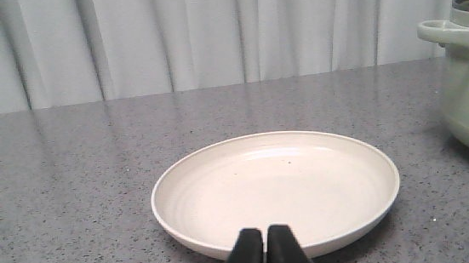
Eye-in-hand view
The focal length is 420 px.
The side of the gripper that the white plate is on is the right.
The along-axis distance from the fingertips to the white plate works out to 22 centimetres.
